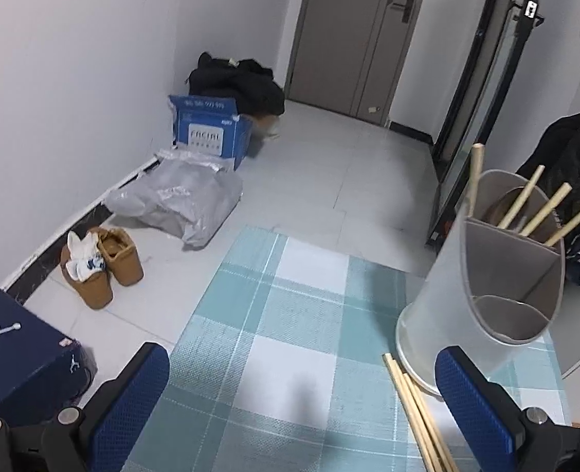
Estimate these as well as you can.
Input: Say which is nearer to the lens: the point at (340, 153) or the point at (399, 305).
Output: point at (399, 305)
Input: Say the depth of the point at (35, 300). Use millimetres. Number only.
Output: 666
Input: Quick one: depth of the point at (349, 359), in millimetres? Number only.
Output: 264
